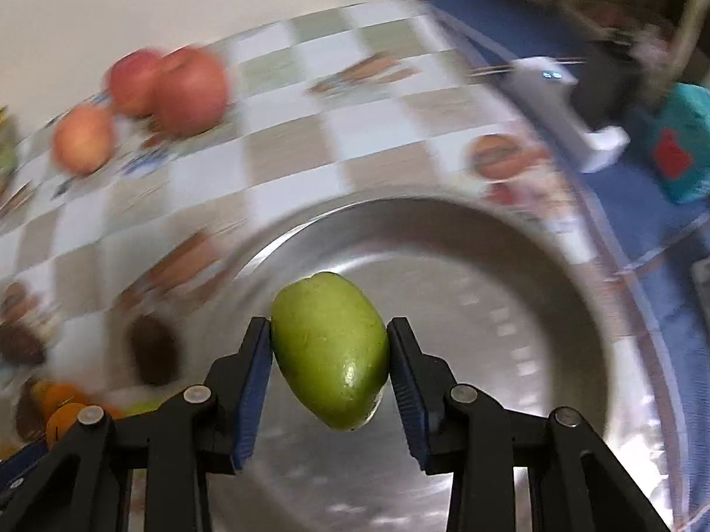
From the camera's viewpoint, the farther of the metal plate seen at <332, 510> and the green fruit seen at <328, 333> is the metal plate.
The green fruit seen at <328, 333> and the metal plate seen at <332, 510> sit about 13 centimeters from each other.
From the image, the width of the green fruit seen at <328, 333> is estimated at 4 centimeters.
